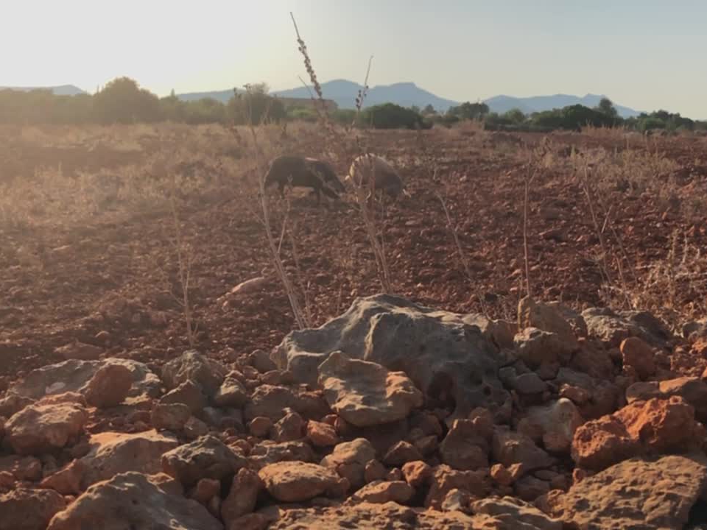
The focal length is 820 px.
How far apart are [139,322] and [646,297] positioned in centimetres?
308

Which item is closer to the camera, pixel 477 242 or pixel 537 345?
pixel 537 345

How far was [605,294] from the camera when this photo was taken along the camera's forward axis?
517 cm

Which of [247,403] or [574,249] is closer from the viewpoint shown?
[247,403]

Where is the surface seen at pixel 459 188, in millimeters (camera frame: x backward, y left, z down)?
(-10516, -1366, -979)

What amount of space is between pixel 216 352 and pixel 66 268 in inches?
106

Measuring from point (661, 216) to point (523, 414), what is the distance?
235 inches

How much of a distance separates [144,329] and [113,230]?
3461 millimetres

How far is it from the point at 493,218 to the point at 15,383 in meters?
5.70

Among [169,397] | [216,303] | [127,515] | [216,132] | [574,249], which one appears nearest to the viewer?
[127,515]

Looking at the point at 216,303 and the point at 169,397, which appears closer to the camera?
the point at 169,397

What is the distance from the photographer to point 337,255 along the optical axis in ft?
23.4

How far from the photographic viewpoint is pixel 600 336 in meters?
3.12

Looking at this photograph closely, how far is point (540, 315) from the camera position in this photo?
118 inches

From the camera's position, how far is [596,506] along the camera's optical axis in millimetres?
2022

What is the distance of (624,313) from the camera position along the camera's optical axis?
332cm

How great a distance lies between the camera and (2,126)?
961 inches

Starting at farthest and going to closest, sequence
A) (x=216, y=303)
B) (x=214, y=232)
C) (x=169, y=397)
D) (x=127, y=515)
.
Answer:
(x=214, y=232) > (x=216, y=303) > (x=169, y=397) > (x=127, y=515)

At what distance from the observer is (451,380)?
2.71 m

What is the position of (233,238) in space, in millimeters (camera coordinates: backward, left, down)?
(-8075, 1194, -266)

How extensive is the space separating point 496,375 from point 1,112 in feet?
101

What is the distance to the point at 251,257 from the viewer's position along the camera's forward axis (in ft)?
23.9

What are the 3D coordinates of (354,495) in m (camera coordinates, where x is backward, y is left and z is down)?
(-2.11, 0.00, 0.60)
